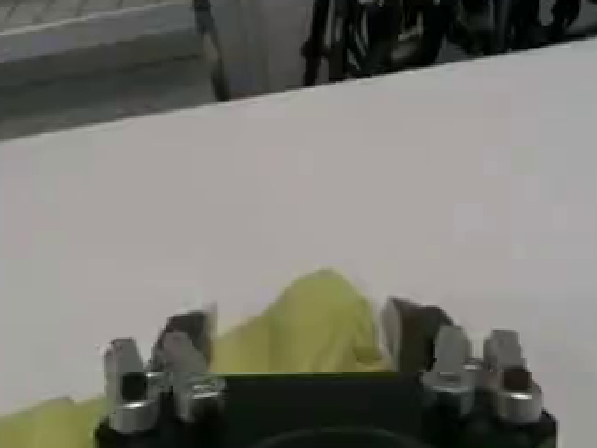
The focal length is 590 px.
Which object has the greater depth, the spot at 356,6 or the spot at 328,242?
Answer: the spot at 356,6
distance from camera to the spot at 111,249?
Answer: around 28.4 cm
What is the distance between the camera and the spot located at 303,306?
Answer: around 23.4 cm
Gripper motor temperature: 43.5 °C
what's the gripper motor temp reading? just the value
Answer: 43.5 °C
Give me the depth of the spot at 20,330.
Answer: around 25.2 cm
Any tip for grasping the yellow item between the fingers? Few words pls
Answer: Pinch a raised fold, then lift slowly
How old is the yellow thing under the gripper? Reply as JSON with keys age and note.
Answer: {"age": null, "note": "can't tell age from a photo"}
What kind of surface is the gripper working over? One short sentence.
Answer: It's over a plain, flat white surface.
